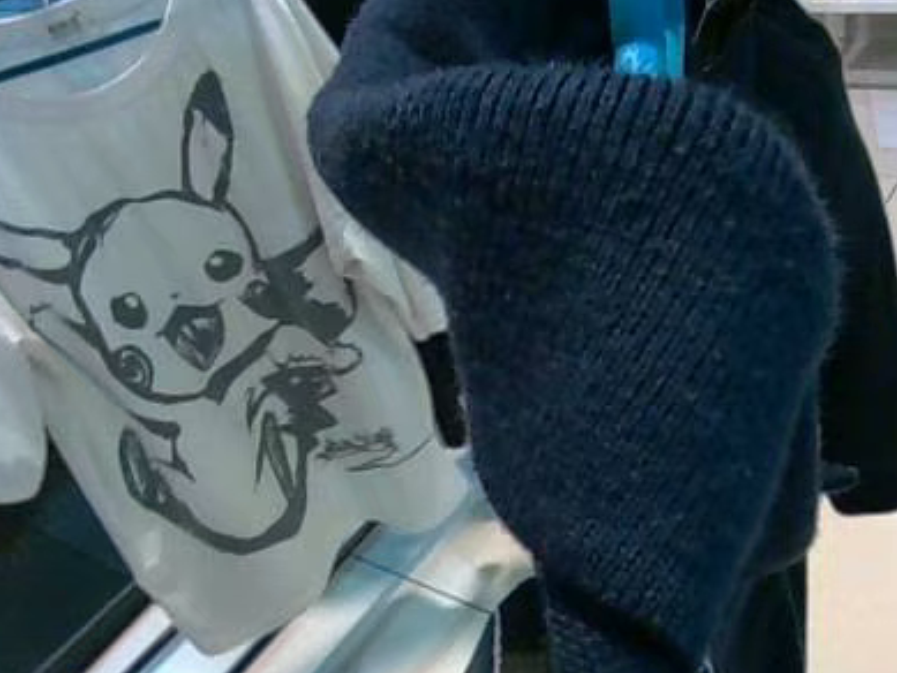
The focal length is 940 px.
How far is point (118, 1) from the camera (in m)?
0.654
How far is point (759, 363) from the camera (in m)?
0.071
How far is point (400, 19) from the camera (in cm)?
12.0
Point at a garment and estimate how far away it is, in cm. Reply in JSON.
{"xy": [118, 266], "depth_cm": 73.0}
